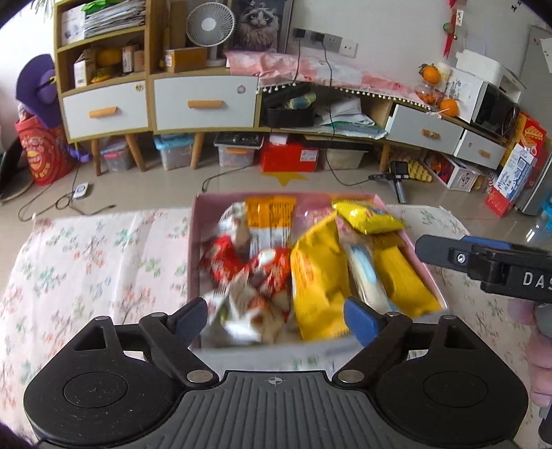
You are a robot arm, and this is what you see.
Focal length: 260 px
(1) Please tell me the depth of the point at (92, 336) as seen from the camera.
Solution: Around 7.3 centimeters.
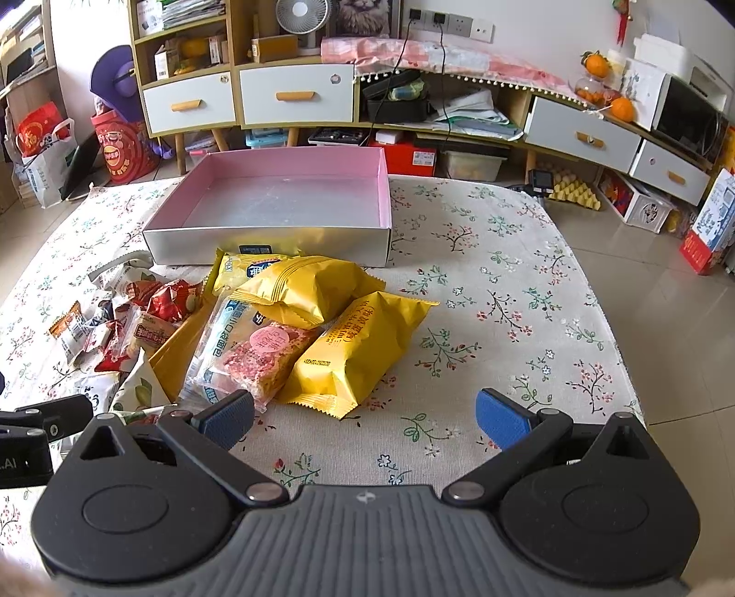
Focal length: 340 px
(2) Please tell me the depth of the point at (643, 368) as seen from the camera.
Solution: Around 65.0 centimeters.
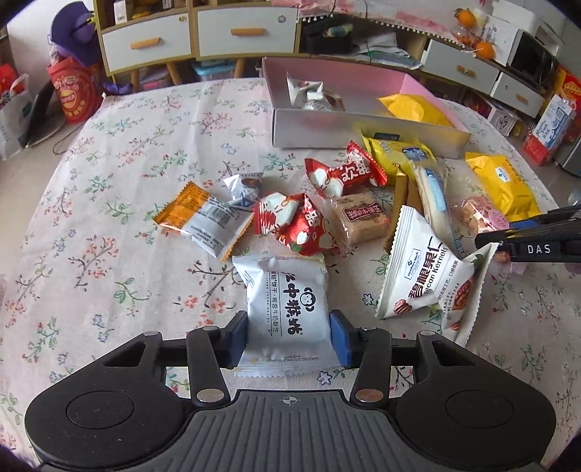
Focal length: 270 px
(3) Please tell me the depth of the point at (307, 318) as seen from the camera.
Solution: Around 13.6 centimeters.
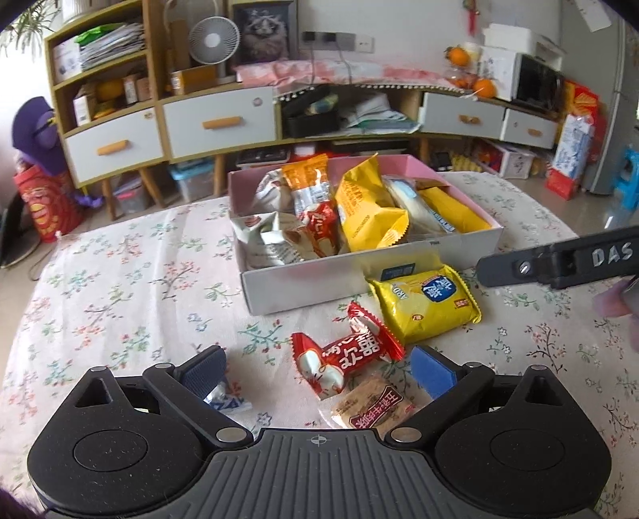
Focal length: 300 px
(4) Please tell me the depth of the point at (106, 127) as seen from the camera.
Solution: Around 68.3 centimeters.
